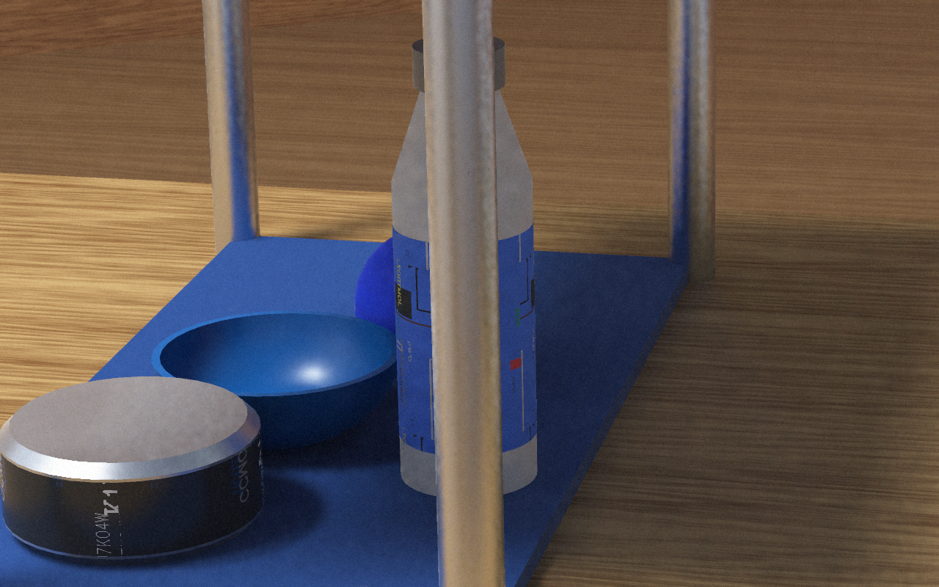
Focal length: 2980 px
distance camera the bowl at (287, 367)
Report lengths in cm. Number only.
108

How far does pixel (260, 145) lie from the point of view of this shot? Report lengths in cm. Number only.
387

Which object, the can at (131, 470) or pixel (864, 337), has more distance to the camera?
pixel (864, 337)

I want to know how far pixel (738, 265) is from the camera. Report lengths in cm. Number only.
123

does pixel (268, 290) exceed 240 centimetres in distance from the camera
No

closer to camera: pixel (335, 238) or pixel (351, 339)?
pixel (351, 339)

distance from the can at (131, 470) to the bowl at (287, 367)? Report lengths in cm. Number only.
16

